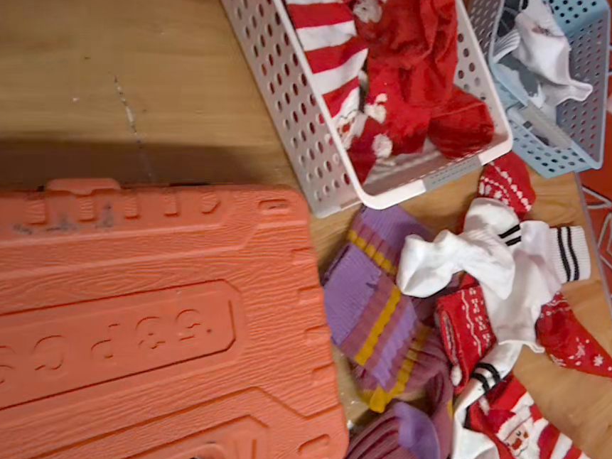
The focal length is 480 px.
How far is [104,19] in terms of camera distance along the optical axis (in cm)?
38.5

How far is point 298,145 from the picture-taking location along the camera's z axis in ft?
1.30

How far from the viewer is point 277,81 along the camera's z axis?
39.2cm

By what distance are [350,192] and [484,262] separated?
0.16m

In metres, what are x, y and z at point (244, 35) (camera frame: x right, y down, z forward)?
(-0.043, -0.145, 0.410)

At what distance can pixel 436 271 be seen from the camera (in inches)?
16.83

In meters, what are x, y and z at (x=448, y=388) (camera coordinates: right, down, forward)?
(0.126, 0.131, 0.405)

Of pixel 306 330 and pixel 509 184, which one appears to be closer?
pixel 306 330

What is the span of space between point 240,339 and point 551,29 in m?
0.49

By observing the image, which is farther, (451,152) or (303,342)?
(451,152)

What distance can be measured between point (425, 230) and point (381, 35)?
17.7cm

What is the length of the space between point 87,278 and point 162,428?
0.09 metres

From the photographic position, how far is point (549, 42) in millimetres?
499

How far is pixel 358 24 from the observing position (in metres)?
0.41

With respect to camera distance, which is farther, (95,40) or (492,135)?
(492,135)

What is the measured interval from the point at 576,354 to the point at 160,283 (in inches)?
17.19

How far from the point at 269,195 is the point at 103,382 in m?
0.14

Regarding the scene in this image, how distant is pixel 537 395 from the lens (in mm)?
505

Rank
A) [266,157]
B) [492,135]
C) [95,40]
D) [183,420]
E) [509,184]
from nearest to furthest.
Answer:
[183,420]
[95,40]
[266,157]
[492,135]
[509,184]

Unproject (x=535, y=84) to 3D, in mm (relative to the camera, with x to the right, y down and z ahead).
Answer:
(272, -164, 523)

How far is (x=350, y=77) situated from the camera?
1.250ft

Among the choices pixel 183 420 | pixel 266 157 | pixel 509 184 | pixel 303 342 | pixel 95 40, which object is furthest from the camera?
pixel 509 184

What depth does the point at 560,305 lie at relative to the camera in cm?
51.3
